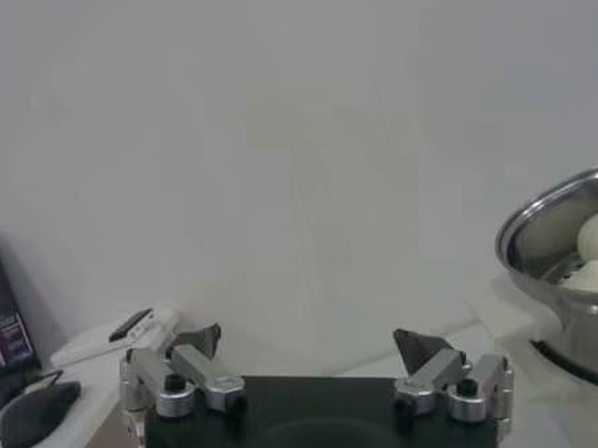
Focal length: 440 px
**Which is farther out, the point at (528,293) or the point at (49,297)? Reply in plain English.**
Farther: the point at (49,297)

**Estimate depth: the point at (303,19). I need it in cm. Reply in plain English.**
It's 60.8cm away.

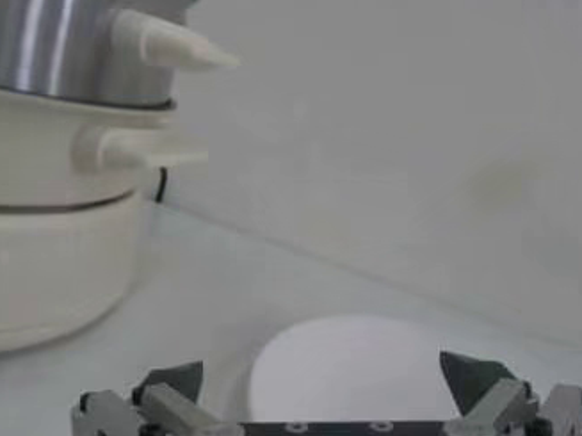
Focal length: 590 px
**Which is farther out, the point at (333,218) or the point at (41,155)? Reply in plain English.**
Farther: the point at (333,218)

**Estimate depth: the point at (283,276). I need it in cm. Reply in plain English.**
It's 58.6cm away.

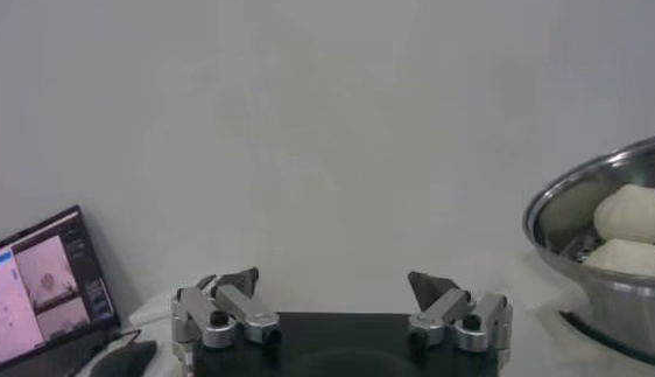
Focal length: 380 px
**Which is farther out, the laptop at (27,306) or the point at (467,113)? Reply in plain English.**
Farther: the laptop at (27,306)

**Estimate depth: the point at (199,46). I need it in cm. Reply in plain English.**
It's 65.1cm away.

